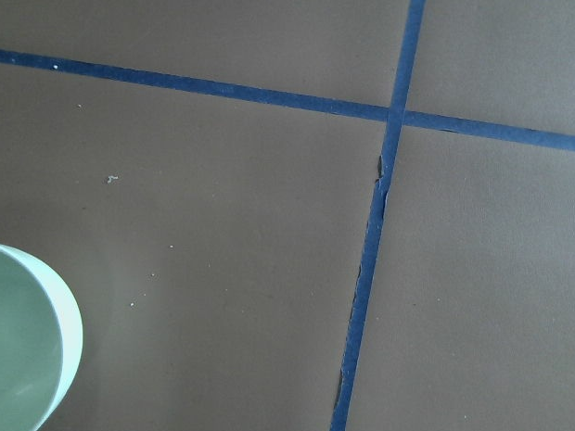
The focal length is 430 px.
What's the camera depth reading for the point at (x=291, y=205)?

300mm

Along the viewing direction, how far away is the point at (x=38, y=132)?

320mm

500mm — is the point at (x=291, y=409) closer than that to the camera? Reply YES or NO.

YES

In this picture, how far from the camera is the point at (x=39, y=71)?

320mm

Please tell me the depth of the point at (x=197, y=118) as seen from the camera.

307mm

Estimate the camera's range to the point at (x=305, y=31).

299mm

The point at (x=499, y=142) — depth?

286mm

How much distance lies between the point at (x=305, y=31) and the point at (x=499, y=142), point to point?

152mm

